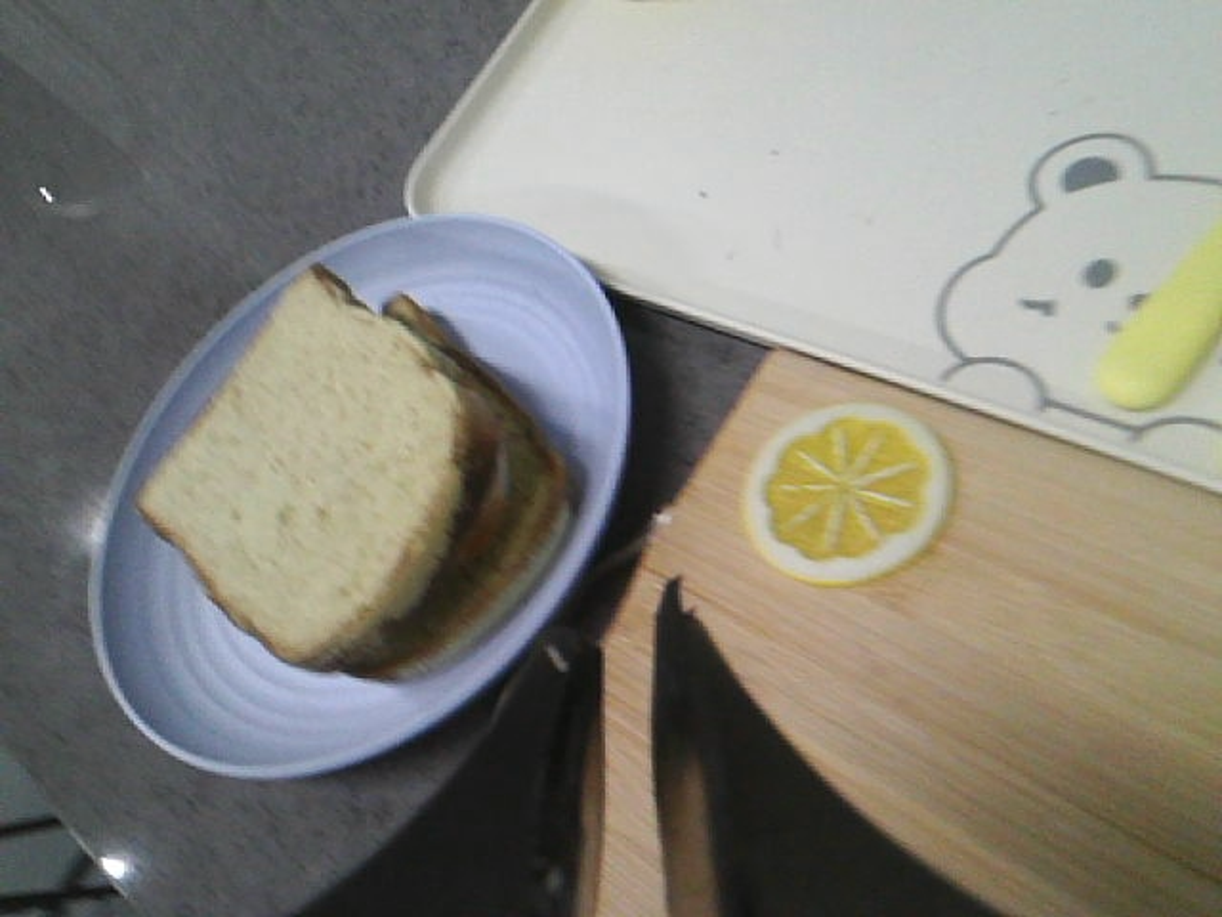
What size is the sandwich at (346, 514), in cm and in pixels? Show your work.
Real span ≈ 12.5 cm
Endpoints: (252, 635), (472, 356)
Apparent span = √((472 - 252)² + (635 - 356)²) = 355 px
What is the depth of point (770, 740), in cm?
8.6
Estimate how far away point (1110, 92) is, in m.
0.32
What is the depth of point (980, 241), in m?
0.31
